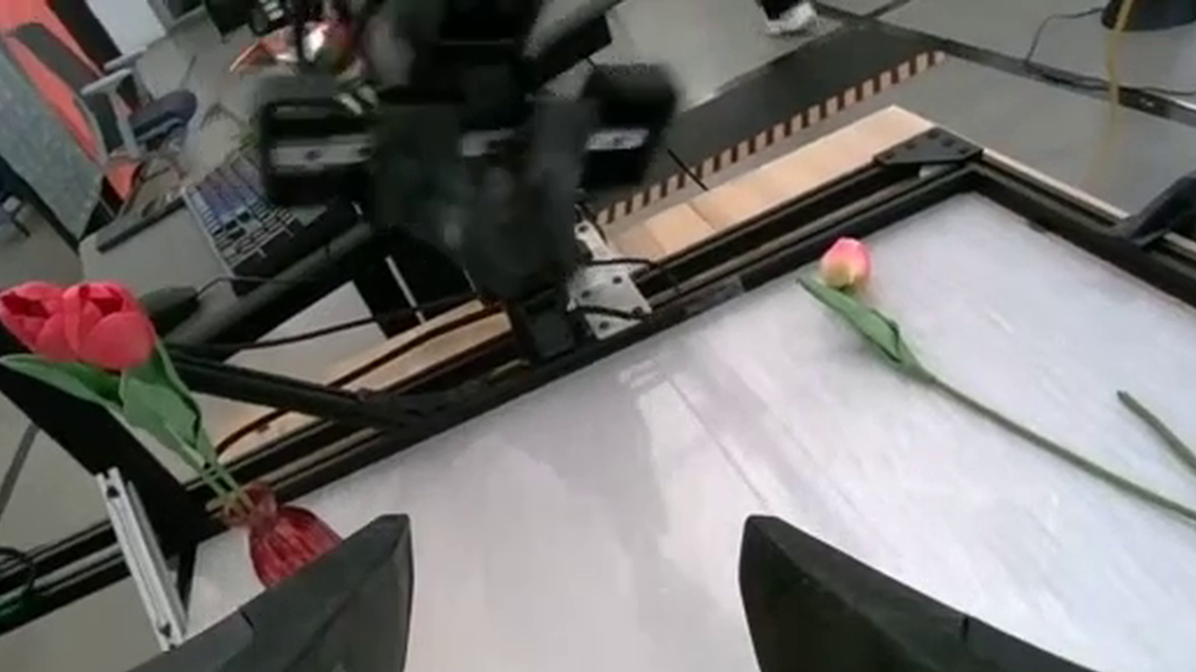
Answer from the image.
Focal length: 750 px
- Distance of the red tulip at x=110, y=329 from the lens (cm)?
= 30.2
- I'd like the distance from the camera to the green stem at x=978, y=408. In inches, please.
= 18.7
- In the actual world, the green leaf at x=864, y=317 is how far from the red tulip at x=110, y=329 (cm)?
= 47.9
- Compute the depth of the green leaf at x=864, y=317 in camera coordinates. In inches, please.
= 21.1
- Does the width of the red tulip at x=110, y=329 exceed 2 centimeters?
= Yep
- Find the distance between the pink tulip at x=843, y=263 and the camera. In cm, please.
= 56.9
